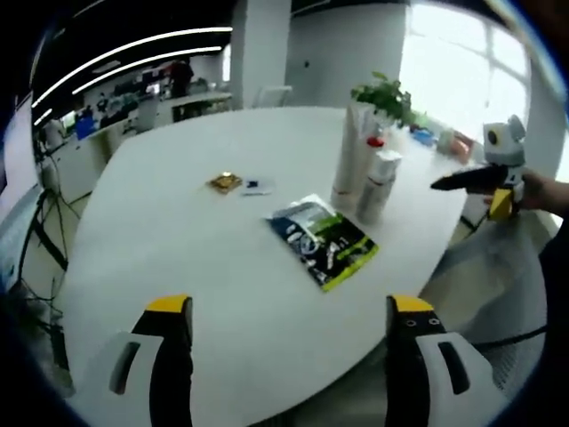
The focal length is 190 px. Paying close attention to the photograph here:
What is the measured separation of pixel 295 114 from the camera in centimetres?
95.7

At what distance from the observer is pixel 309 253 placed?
254 mm

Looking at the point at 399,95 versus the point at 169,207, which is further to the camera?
the point at 399,95

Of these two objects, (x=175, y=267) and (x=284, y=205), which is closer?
(x=175, y=267)

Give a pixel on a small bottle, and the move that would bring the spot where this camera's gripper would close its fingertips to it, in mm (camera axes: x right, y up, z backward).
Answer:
[376,189], offset (136, 86, -141)

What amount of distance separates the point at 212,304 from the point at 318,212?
0.220 metres

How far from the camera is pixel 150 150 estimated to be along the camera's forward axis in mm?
530

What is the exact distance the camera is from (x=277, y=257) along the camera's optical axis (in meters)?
0.250

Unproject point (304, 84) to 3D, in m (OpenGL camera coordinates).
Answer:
(0.285, 2.349, -2.910)

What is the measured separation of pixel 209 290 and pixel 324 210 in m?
0.224

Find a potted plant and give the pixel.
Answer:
(383, 92)

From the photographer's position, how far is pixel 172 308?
0.079 m

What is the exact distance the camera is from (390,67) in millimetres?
1665

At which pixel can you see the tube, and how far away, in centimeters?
(348, 151), 26.9 centimeters

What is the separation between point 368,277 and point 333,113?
1185 mm

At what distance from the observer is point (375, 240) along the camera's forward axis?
11.13 inches

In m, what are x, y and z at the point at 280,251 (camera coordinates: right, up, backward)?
(-0.012, -0.053, -0.258)

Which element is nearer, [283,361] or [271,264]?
[283,361]

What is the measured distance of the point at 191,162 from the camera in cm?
45.1

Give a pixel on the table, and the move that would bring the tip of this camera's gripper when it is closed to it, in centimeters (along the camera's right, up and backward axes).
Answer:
[177,241], offset (-16.9, 0.6, -12.8)

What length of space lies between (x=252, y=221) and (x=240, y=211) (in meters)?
0.034
